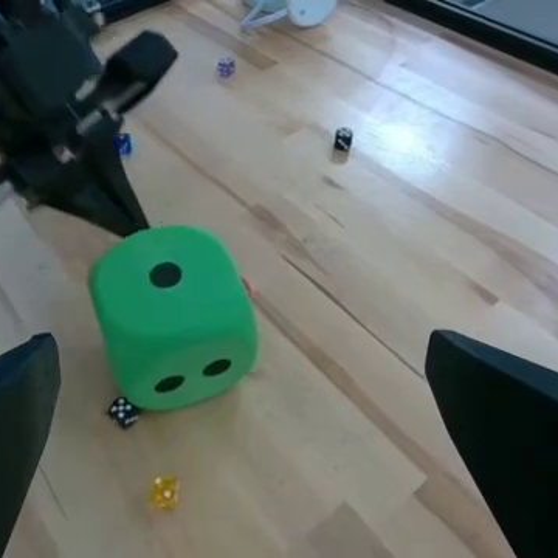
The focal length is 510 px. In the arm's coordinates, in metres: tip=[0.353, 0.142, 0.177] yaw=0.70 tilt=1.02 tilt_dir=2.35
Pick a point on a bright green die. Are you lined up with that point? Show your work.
Bright green die: at (169, 293)
Where the gripper would land if lowered vertically: (277, 536)
Offset right in the image ≈ -0.045 m
Offset up in the image ≈ 0.097 m
Image right, in the arm's axes = (cos(yaw), sin(yaw)) = (cos(0.70), sin(0.70)) = (0.765, 0.644)
Image up, in the arm's axes = (-sin(yaw), cos(yaw)) = (-0.644, 0.765)
Move = offset right × image right + offset up × image up = -0.045 × (0.765, 0.644) + 0.097 × (-0.644, 0.765) = (-0.097, 0.045) m
New position = tip + move = (0.353, 0.142) + (-0.097, 0.045) = (0.256, 0.187) m
Length of the move = √((-0.097)² + 0.045²) = 0.107 m
Lined up (within 0.02 m)? 0.107 ≥ 0.02, so no
